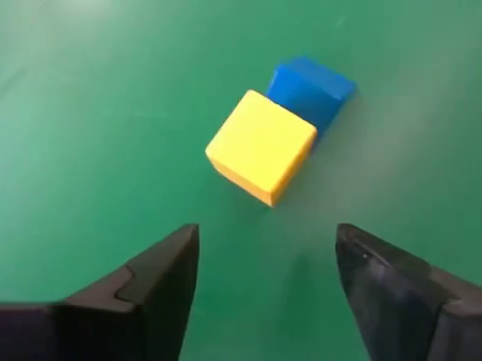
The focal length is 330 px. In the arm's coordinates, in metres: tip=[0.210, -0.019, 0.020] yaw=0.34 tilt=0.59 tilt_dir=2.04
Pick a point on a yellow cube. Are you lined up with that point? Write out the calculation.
Yellow cube: pixel (262, 147)
Spot straight below the gripper: (271, 244)
Offset right in the image: about -0.003 m
Offset up in the image: about 0.033 m
Image right, in the arm's axes = (cos(yaw), sin(yaw)) = (cos(0.34), sin(0.34)) = (0.943, 0.333)
Image up, in the arm's axes = (-sin(yaw), cos(yaw)) = (-0.333, 0.943)
Move = offset right * image right + offset up * image up = -0.003 * (0.943, 0.333) + 0.033 * (-0.333, 0.943) = (-0.014, 0.030) m
New position = tip + move = (0.210, -0.019) + (-0.014, 0.030) = (0.196, 0.011) m
Distance to move = sqrt((-0.014)^2 + 0.030^2) = 0.033 m
Lined up (within 0.02 m)? 0.033 >= 0.02, so no
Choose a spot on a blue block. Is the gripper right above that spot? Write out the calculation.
Blue block: pixel (313, 89)
Spot straight below the gripper: (271, 244)
Offset right in the image: about 0.020 m
Offset up in the image: about 0.066 m
Image right, in the arm's axes = (cos(yaw), sin(yaw)) = (cos(0.34), sin(0.34)) = (0.943, 0.333)
Image up, in the arm's axes = (-sin(yaw), cos(yaw)) = (-0.333, 0.943)
Move = offset right * image right + offset up * image up = 0.020 * (0.943, 0.333) + 0.066 * (-0.333, 0.943) = (-0.003, 0.069) m
New position = tip + move = (0.210, -0.019) + (-0.003, 0.069) = (0.207, 0.050) m
Distance to move = sqrt((-0.003)^2 + 0.069^2) = 0.069 m
Lined up (within 0.02 m)? 0.069 >= 0.02, so no
